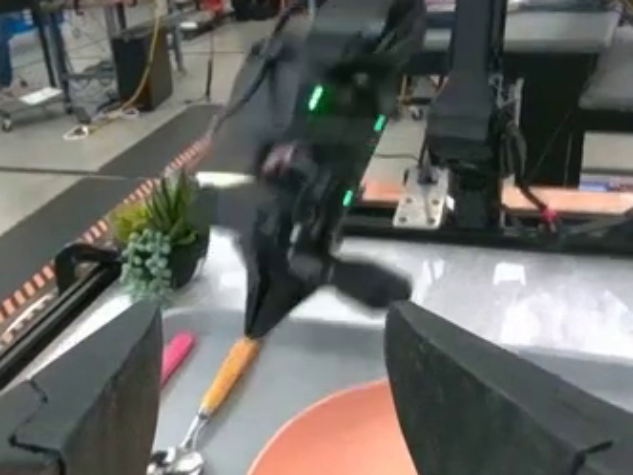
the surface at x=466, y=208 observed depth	78.2 cm
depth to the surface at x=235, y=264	75.6 cm
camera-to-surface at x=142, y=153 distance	420.2 cm
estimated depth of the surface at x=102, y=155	420.8 cm
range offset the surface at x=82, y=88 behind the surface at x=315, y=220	515.1 cm
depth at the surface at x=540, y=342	66.6 cm
